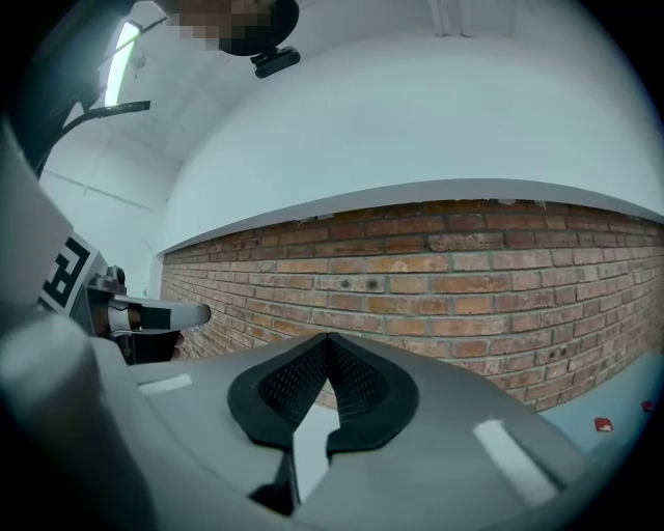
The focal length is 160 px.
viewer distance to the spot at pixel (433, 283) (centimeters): 38
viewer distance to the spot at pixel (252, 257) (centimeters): 69
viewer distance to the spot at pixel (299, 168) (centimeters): 46
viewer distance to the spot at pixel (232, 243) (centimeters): 78
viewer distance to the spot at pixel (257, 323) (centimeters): 61
